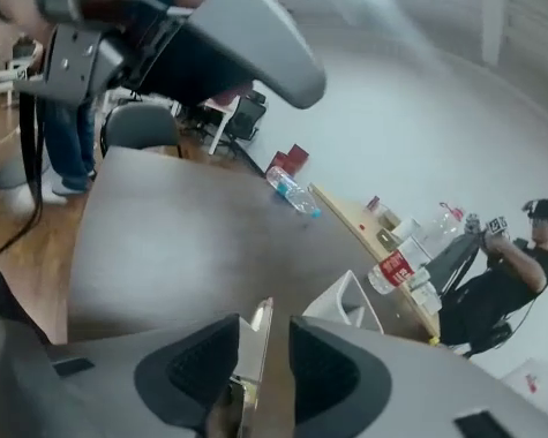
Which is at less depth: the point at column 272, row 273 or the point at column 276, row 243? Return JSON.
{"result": "point at column 272, row 273"}
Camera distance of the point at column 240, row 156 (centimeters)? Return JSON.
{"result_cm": 296.4}
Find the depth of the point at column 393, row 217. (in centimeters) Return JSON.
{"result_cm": 124.1}
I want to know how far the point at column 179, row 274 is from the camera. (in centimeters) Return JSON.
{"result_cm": 19.5}
